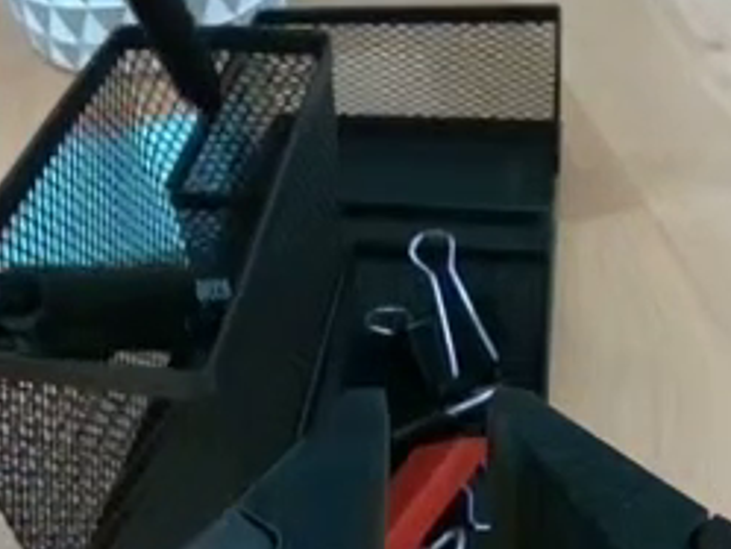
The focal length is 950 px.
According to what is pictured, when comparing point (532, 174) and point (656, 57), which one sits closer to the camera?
point (532, 174)

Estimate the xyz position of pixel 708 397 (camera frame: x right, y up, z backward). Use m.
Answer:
(0.090, -0.032, -0.253)

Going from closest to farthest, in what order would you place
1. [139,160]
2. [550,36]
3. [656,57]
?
1. [139,160]
2. [550,36]
3. [656,57]

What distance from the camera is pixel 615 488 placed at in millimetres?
79

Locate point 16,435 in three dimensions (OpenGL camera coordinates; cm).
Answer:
(-6.1, -2.8, -16.3)

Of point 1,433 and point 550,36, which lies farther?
point 550,36

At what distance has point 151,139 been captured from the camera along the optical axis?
0.233 m

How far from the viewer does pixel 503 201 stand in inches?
12.31

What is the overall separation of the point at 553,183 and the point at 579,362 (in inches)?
2.98

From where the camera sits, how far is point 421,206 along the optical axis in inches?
9.77

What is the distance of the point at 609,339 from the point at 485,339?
52 millimetres

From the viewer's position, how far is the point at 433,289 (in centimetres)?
24.0

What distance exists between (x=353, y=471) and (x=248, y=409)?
0.087 m

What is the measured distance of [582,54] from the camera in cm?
38.5

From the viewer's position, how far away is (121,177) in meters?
0.224

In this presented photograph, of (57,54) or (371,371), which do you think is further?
(57,54)

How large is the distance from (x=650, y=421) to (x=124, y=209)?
5.64 inches

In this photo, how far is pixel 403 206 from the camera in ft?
0.818

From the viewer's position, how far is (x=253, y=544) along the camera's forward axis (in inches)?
2.67

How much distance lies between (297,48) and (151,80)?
37 millimetres

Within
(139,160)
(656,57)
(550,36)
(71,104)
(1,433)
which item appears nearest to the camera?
(1,433)

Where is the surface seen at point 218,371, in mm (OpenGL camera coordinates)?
(-23, -15, -145)

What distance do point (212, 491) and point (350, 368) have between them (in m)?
0.082
